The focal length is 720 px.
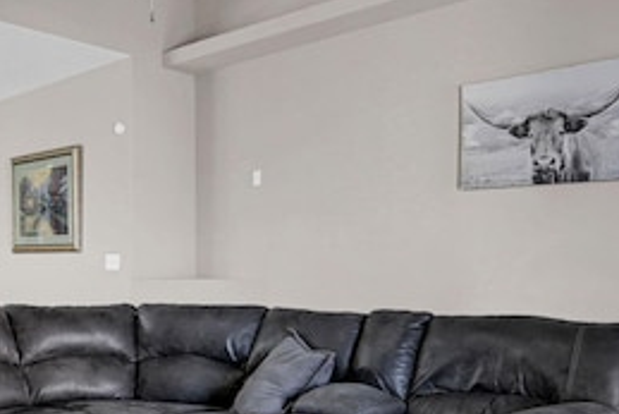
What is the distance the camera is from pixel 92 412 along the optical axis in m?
3.23

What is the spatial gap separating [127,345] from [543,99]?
8.58 feet

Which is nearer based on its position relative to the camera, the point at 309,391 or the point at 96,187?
the point at 309,391

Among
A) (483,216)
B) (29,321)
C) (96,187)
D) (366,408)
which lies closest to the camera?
(366,408)

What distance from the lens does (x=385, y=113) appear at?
4912mm

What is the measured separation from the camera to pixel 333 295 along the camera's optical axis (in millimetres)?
5000

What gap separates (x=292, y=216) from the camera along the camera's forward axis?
5243 millimetres

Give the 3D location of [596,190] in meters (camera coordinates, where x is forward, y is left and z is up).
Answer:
(4.22, -1.41, 0.06)

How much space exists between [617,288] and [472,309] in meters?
0.74

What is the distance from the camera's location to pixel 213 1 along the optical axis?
576cm

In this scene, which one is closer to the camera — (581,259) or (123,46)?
(581,259)

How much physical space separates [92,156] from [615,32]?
351cm

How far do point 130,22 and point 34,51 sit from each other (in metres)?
0.75

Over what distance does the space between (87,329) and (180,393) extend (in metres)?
0.65

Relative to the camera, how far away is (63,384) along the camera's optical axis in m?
3.53

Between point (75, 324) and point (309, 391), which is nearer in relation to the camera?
point (309, 391)

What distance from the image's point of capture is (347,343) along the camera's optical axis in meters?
3.45

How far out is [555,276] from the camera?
4310 millimetres

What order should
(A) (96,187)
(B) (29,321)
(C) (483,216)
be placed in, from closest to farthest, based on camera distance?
(B) (29,321) → (C) (483,216) → (A) (96,187)

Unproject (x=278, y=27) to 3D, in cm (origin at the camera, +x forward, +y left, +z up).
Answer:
(496, 24, 117)

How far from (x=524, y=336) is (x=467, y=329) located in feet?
0.77

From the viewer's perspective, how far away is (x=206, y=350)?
3.82 metres

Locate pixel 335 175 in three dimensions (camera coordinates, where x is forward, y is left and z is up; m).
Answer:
(5.09, -0.14, 0.20)
